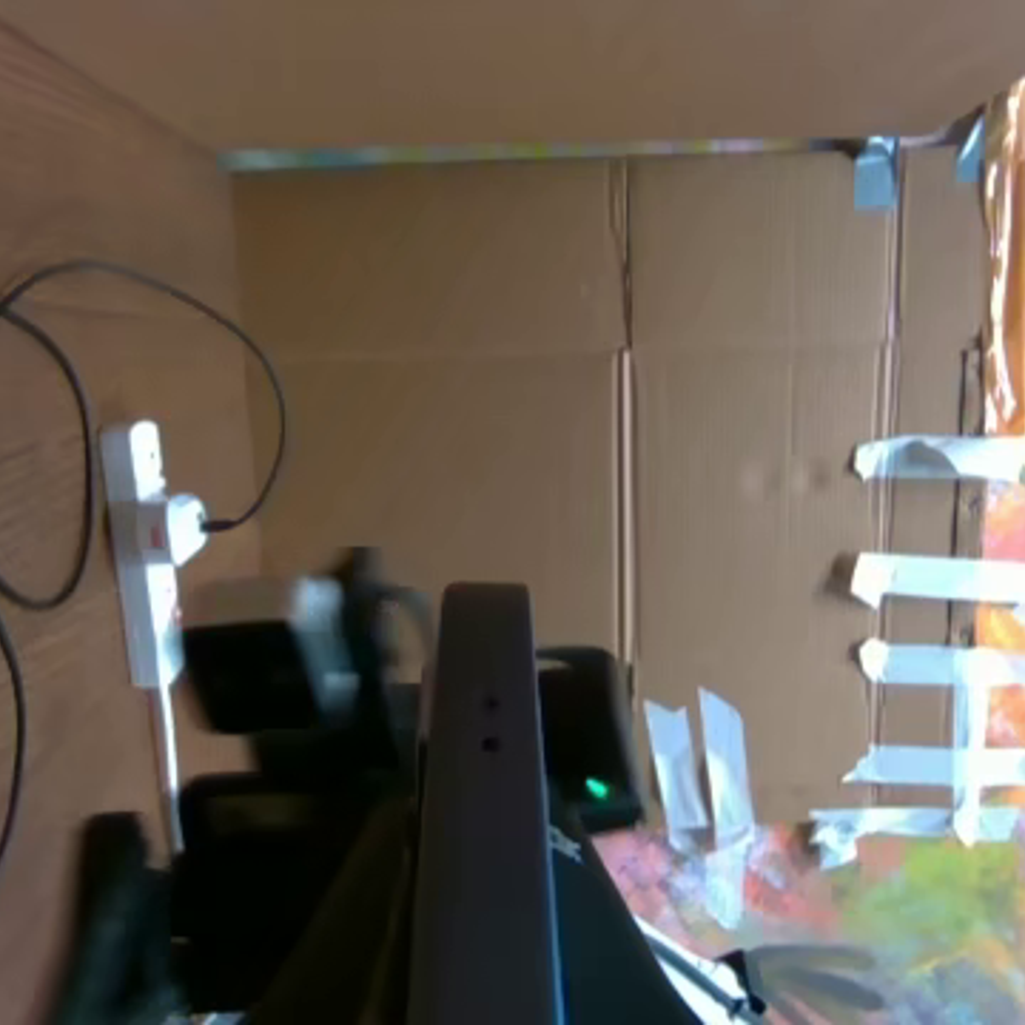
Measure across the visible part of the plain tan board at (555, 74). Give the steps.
Real size: about 73.4 cm
Edge pixels: (92, 74), (1017, 74)
Size in pixels = 1017 - 92 = 925 px
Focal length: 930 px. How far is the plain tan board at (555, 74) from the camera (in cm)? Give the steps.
Distance = focal length * real size / size in pixels = 930 * 73.4 / 925 = 73.8 cm
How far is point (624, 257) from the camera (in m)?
1.028
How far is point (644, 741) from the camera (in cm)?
114.6
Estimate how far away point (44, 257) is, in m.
0.602
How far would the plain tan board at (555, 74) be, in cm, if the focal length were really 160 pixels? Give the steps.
Distance = focal length * real size / size in pixels = 160 * 73.4 / 925 = 12.7 cm
